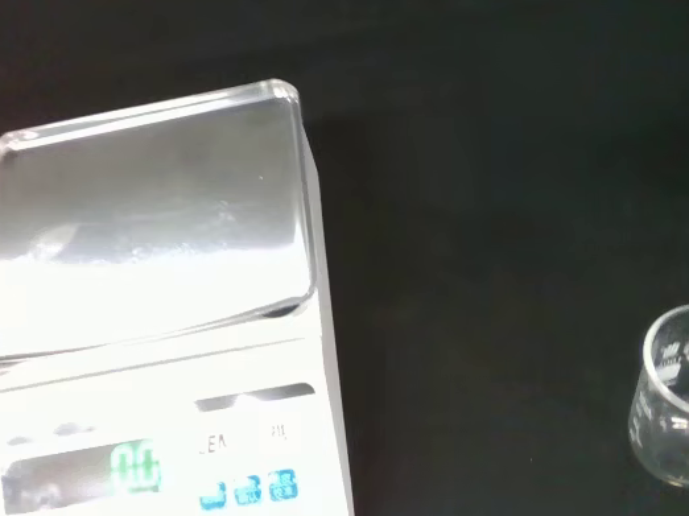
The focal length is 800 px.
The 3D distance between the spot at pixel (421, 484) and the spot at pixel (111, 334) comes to 0.163 meters.
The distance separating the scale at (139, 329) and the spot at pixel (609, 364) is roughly 0.230 meters.
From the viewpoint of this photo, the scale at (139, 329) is 0.378 meters away.
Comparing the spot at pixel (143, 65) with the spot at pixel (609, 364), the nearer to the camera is the spot at pixel (609, 364).
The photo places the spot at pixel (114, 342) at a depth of 0.378 meters.
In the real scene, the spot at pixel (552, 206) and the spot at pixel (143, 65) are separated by 0.326 meters, point to point.
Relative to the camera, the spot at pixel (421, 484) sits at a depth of 0.383 meters.
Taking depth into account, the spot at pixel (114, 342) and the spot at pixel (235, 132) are 0.135 meters apart.
